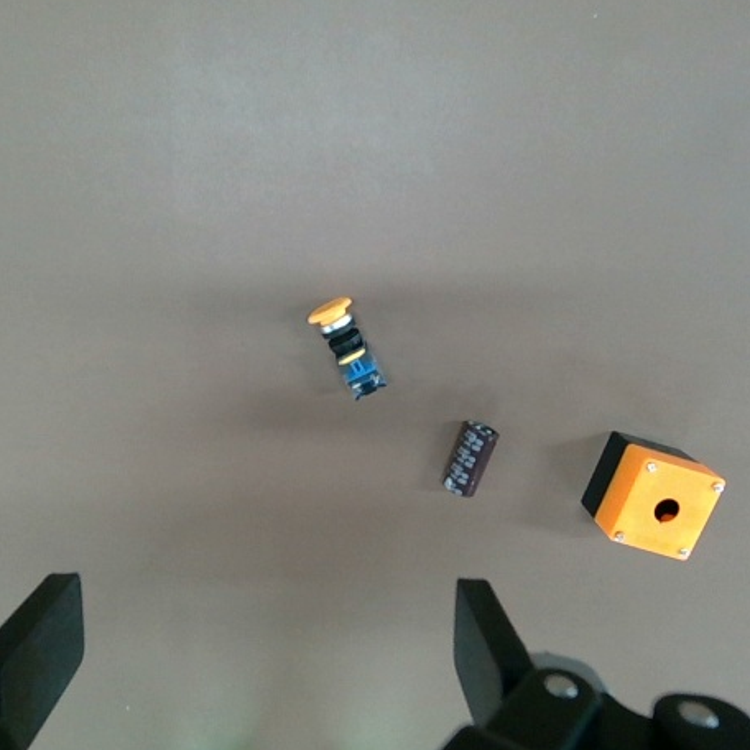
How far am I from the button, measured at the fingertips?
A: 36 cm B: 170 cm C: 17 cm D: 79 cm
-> A
